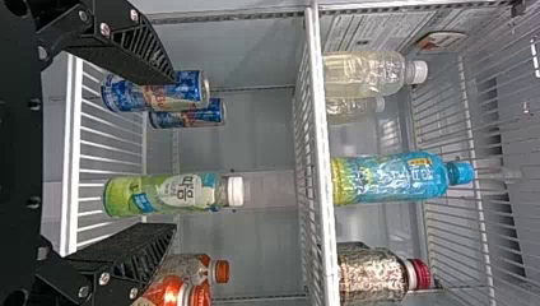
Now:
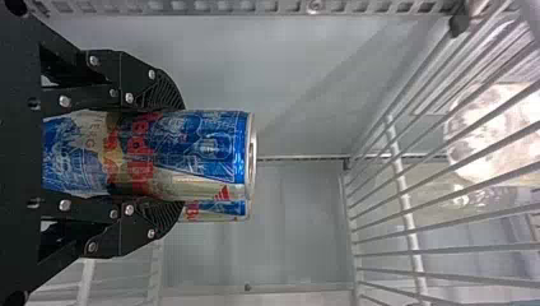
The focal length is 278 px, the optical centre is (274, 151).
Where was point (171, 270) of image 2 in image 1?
[185, 161]
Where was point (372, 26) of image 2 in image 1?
[269, 22]
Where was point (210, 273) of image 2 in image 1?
[209, 162]
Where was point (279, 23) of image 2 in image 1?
[222, 23]
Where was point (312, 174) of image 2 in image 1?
[273, 98]
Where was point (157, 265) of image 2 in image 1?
[176, 157]
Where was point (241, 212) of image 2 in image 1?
[218, 120]
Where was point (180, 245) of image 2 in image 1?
[189, 146]
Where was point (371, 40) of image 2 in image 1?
[272, 27]
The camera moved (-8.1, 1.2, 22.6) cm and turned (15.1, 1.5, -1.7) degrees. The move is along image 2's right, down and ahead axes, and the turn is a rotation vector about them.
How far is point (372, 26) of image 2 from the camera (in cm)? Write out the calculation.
Match in image 1: (269, 22)
Lens distortion: small
With the camera's turn undone = (269, 22) rotated by (-15.1, -1.5, 1.7) degrees = (265, 103)
Disparity in x = 265 − 372 = -107 px
Pixels from centre = 265 − 274 = -9 px
Depth = (focal length × move right − pixels from centre × move ahead) / disparity = (278 × (-8.1) − (-9) × 22.6) / (-107) = (-2251.8 − (-203.4)) / (-107) = -2048.4 / (-107) = 19.1 cm
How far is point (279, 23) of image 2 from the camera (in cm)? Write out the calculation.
Match in image 1: (222, 23)
Lens distortion: small
With the camera's turn undone = (222, 23) rotated by (-15.1, -1.5, 1.7) degrees = (221, 102)
Disparity in y = 102 − 23 = 79 px
Pixels from centre = 102 − 151 = -49 px
Depth = (focal length × move down − pixels from centre × move ahead) / disparity = (278 × 1.2 − (-49) × 22.6) / 79 = (333.6 − (-1107.4)) / 79 = 1441 / 79 = 18.2 cm
